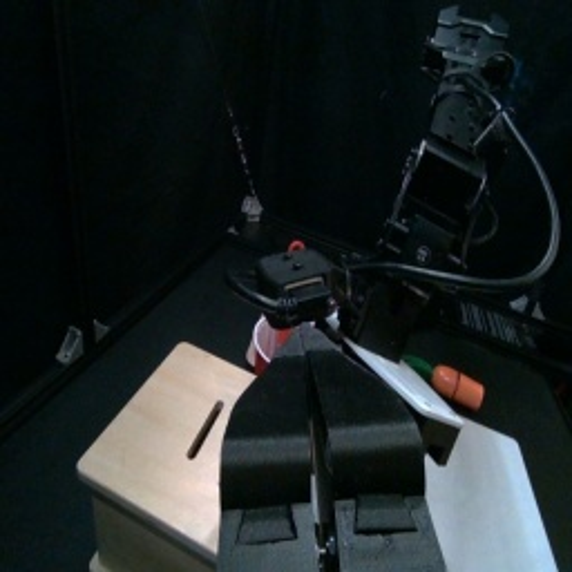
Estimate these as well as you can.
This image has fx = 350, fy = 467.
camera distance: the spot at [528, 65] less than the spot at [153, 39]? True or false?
False.
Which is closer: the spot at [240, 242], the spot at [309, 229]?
The spot at [240, 242].
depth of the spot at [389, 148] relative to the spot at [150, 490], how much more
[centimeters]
62.1 cm.
